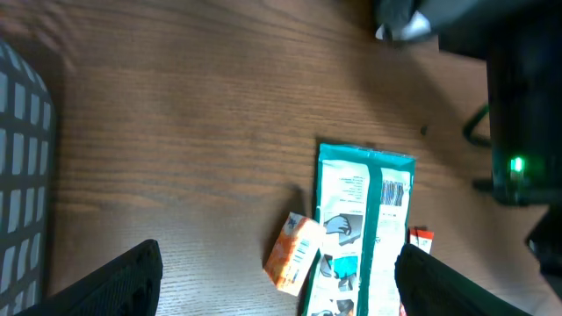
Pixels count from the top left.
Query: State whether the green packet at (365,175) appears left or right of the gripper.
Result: right
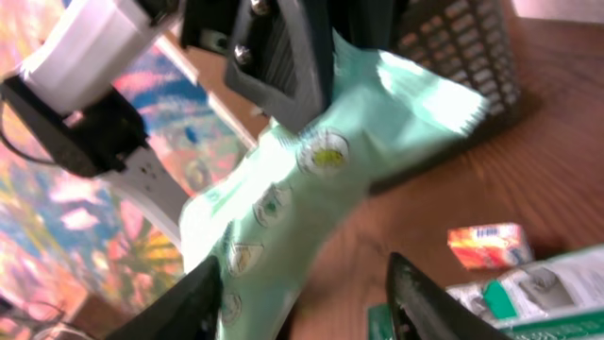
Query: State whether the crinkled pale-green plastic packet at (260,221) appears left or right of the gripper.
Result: left
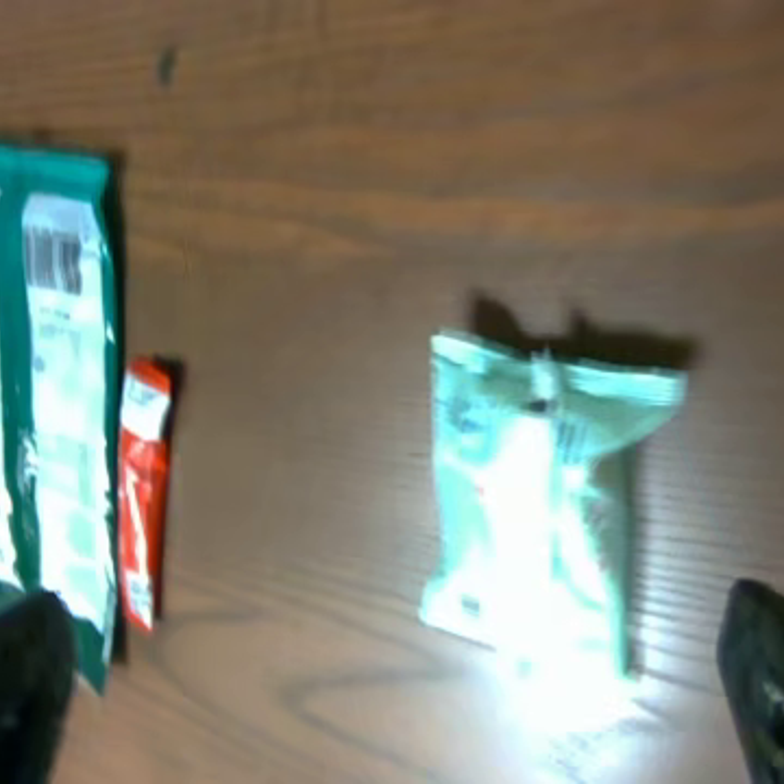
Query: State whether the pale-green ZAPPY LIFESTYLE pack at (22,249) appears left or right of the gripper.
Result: left
